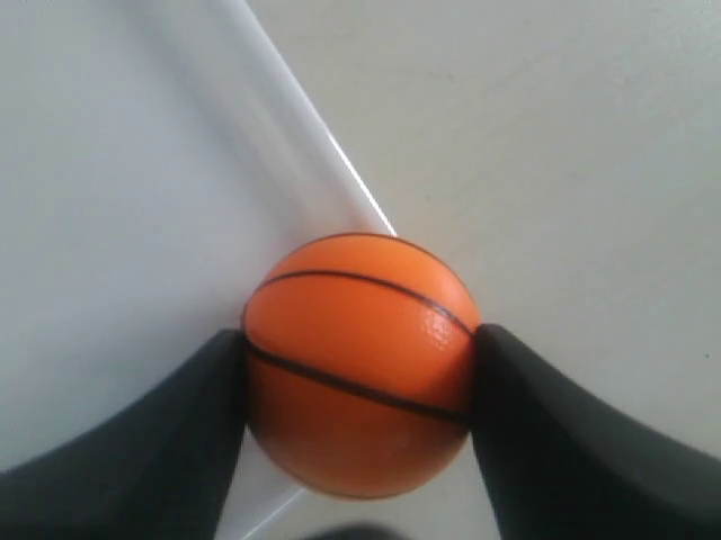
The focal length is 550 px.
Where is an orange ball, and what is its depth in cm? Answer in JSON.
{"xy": [357, 366], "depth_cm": 10.3}
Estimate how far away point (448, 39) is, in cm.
16.5
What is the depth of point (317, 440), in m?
0.106
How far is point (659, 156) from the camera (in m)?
0.185
